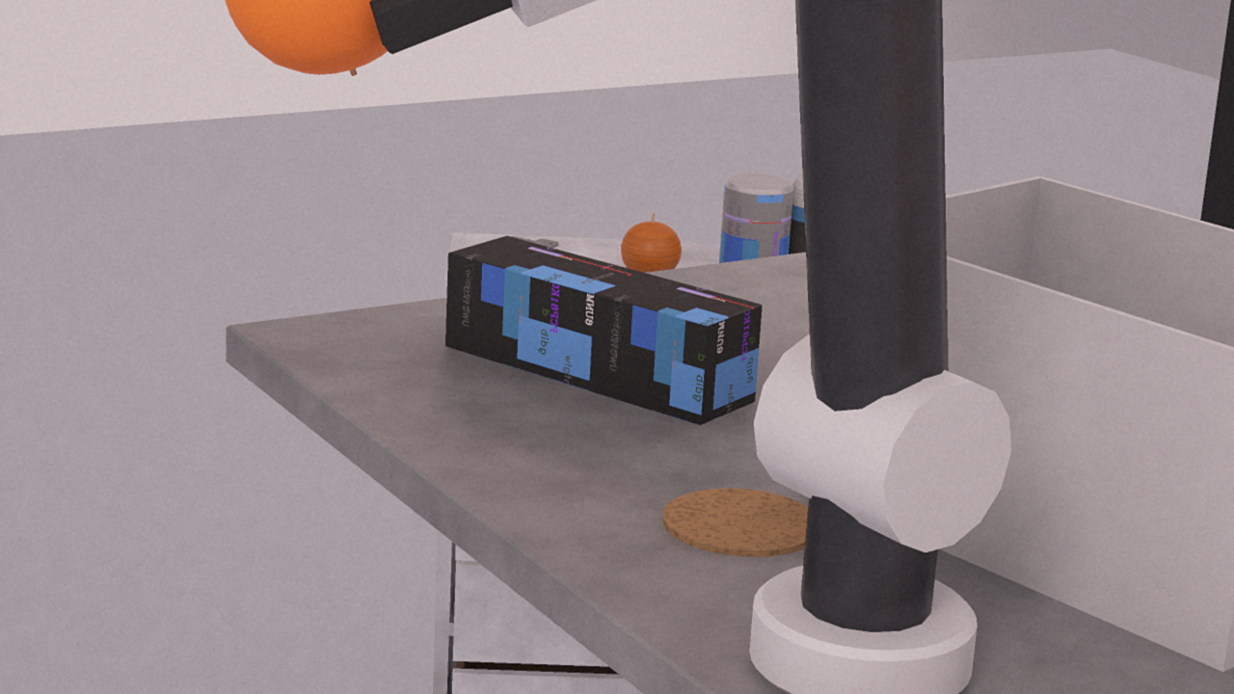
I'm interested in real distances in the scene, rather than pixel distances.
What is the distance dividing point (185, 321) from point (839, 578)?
340.3cm

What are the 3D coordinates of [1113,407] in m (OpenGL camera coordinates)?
(0.262, -0.032, -1.223)

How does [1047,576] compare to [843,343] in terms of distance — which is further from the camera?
[1047,576]

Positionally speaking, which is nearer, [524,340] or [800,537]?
[800,537]

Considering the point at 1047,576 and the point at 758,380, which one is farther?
the point at 758,380

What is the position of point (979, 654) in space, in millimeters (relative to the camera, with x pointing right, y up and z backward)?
(188, -160, -1205)

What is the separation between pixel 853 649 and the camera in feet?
3.69

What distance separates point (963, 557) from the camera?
1321mm

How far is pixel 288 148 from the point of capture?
18.736 ft

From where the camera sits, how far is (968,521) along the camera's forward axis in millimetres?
1131

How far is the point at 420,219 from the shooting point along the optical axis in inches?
203.58

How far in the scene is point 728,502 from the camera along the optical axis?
1373mm

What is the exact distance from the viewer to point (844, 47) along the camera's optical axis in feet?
3.39

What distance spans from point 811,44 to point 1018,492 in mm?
348

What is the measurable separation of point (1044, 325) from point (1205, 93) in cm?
592.8

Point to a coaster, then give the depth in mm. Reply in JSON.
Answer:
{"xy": [737, 521], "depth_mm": 1346}

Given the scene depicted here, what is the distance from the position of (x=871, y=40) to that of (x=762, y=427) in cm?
21.7

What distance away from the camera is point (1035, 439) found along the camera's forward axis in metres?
1.27
